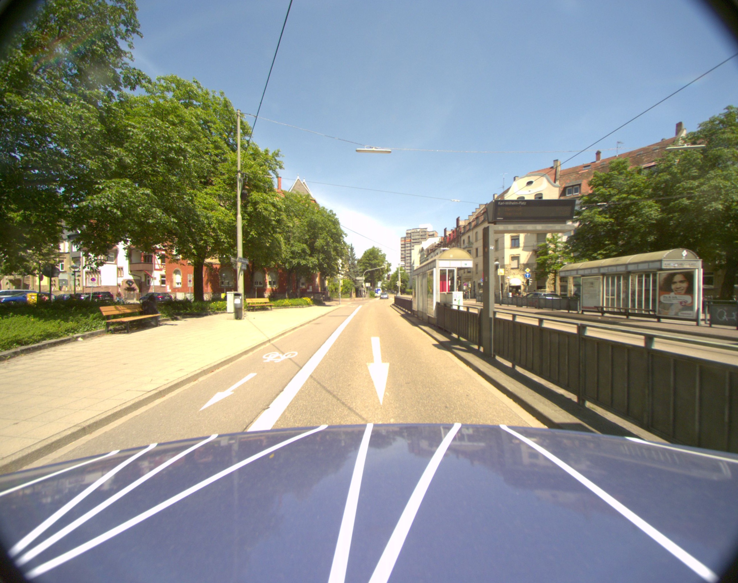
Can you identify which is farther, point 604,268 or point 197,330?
point 604,268

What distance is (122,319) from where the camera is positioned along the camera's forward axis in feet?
29.8

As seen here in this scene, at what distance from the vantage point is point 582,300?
14743 mm

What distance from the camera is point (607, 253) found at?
22633mm

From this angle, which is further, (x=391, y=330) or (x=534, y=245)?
(x=534, y=245)

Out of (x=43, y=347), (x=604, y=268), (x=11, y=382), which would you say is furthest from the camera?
(x=604, y=268)

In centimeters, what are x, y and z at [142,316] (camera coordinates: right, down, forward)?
(-795, 75, 903)

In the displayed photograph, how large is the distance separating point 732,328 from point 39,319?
22126mm

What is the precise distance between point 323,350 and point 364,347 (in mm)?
1200

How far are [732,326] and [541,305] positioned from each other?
32.9 feet

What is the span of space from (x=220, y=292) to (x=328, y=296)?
1669cm

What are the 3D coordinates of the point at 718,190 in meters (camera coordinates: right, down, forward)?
(20.04, -5.95, 14.92)

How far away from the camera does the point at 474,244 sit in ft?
184

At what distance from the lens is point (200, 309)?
14.4 meters

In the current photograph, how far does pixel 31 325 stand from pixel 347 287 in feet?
149

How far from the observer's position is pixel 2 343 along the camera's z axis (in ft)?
17.5

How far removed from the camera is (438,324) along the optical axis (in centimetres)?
930

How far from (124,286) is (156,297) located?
63.9ft

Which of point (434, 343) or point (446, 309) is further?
point (446, 309)

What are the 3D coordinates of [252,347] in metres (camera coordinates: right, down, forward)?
(-3.40, 1.53, 7.48)

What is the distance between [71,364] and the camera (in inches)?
207

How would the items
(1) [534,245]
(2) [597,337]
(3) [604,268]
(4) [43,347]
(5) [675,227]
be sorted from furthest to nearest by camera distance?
(1) [534,245], (5) [675,227], (3) [604,268], (2) [597,337], (4) [43,347]

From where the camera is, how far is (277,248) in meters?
20.4
